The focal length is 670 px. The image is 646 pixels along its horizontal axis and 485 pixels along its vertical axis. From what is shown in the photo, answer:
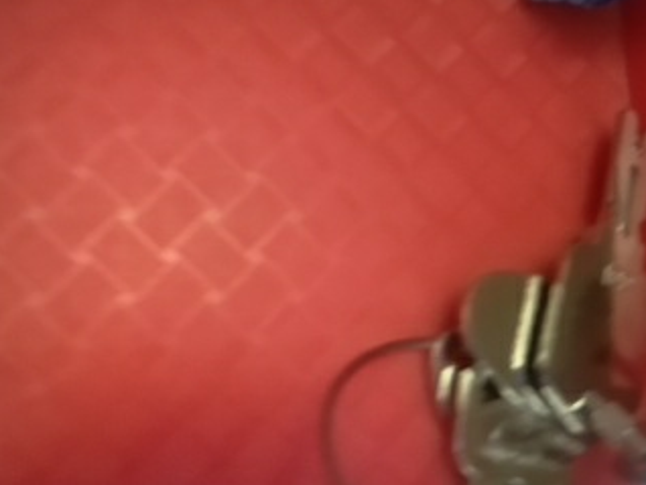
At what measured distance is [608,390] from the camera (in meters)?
0.103

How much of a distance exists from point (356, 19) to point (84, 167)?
0.158ft

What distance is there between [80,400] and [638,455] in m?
0.082

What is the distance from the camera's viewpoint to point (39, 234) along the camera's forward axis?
0.096 metres

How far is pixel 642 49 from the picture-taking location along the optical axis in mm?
119

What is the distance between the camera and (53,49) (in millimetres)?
101

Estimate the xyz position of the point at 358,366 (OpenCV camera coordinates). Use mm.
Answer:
(5, 19, 102)

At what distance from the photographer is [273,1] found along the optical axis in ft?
0.358

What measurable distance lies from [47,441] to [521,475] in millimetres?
69

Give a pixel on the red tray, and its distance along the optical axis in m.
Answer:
[151,126], 0.102 m

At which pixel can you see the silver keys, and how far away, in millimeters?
[539, 431], 100 millimeters

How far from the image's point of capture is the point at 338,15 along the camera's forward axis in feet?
0.365

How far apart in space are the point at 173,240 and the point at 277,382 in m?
0.025

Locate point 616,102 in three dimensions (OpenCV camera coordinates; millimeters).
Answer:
(53, -26, 120)

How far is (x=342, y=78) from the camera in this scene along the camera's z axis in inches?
4.31

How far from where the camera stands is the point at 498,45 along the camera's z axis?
0.117m
